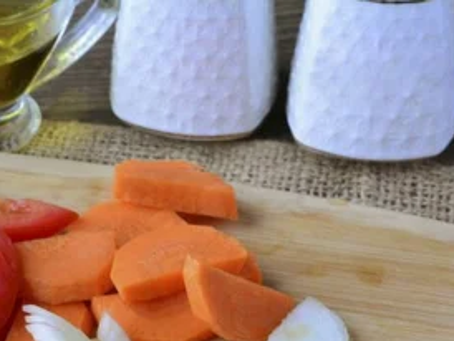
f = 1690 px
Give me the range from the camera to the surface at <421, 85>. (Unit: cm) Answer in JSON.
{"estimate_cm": 66.0}
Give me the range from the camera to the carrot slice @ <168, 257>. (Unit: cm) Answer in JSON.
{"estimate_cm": 60.4}
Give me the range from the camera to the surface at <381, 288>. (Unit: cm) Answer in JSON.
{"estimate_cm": 61.5}
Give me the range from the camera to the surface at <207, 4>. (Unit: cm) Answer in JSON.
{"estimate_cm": 66.1}
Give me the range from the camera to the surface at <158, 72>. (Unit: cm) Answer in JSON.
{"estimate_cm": 68.3}
